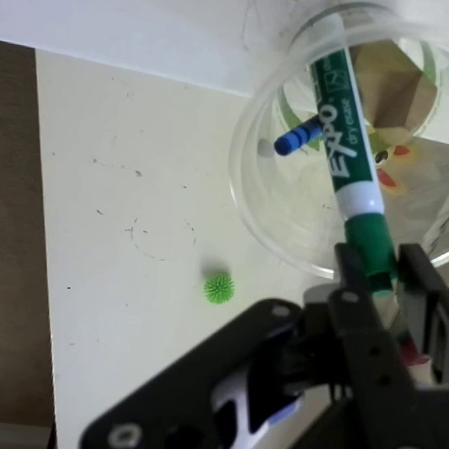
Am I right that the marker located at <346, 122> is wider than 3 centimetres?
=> nope
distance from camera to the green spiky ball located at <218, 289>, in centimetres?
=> around 61.7 centimetres
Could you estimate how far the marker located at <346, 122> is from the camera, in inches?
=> around 7.4 inches
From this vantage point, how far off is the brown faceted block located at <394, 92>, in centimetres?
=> around 20.8 centimetres
